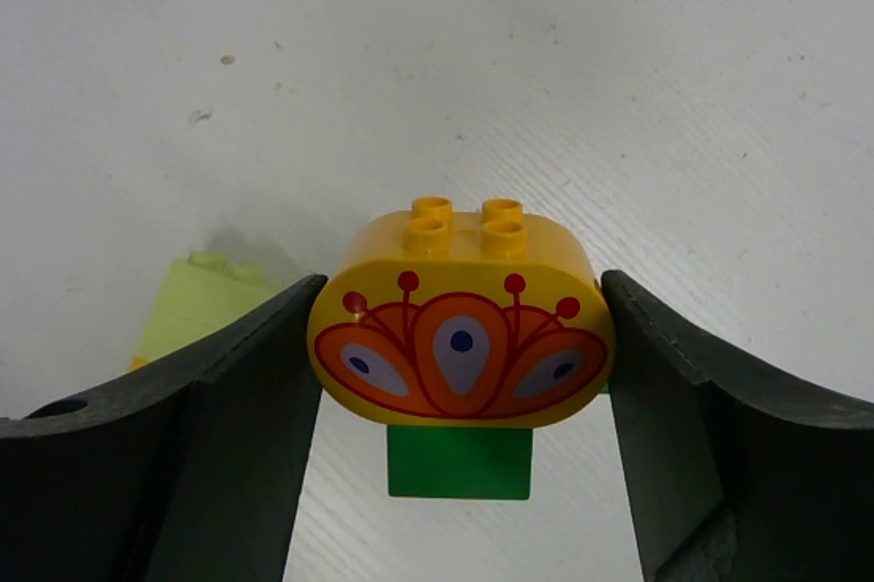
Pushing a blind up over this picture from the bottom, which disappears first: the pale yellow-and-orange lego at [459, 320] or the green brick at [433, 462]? The green brick
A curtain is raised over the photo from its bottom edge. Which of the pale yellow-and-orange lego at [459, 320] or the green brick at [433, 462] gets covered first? The green brick
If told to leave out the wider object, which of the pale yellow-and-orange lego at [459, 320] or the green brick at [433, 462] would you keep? The green brick
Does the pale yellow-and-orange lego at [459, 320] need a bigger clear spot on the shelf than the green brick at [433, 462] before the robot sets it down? Yes
